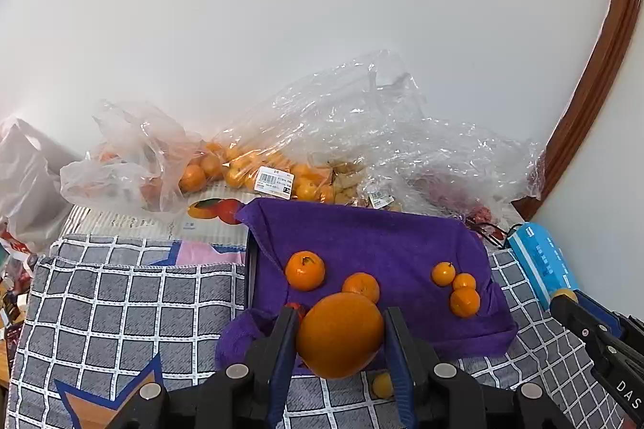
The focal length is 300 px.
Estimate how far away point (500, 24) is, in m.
0.356
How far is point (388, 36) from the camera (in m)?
0.369
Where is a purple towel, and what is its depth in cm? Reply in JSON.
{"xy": [399, 248], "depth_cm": 41.1}
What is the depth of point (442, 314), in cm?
35.3
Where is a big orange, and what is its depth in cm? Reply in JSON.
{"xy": [340, 334], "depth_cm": 10.0}
